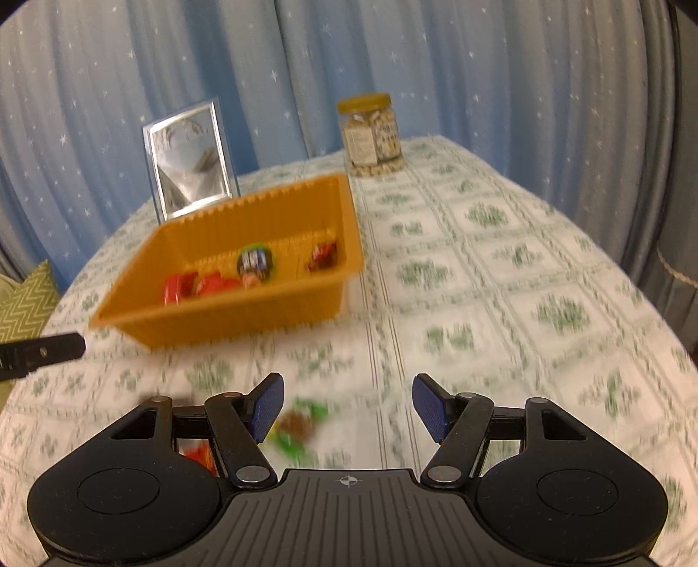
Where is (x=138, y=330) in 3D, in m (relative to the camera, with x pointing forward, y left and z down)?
(0.266, 0.200, 0.028)

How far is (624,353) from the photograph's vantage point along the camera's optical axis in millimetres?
182

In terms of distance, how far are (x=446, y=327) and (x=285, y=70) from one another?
702mm

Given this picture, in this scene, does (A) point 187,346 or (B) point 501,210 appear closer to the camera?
(A) point 187,346

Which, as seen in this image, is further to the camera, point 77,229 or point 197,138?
point 77,229

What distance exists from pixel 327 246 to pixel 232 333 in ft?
0.400

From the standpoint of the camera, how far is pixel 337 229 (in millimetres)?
373

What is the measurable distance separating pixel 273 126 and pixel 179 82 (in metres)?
0.295

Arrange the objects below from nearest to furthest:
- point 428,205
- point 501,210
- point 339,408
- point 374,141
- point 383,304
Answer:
point 339,408
point 383,304
point 501,210
point 428,205
point 374,141

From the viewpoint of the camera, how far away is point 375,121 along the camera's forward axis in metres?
0.476

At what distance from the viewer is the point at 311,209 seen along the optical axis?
38.9cm

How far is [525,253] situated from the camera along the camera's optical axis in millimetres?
299

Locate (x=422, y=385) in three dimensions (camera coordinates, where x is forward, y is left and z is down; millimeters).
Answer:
(115, -28, 31)

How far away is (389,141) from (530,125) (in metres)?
0.518

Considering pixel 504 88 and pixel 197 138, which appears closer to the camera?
pixel 197 138

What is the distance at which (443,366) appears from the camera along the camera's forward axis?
0.223 metres

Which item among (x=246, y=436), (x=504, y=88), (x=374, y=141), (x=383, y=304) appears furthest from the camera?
(x=504, y=88)

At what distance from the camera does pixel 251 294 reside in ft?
0.755

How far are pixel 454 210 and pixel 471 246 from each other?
0.080 metres

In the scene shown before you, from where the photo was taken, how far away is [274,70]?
59.8 cm

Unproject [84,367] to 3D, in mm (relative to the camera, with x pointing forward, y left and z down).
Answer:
(297, 322, 81)

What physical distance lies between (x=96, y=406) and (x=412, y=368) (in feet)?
1.014

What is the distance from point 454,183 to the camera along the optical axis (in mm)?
446
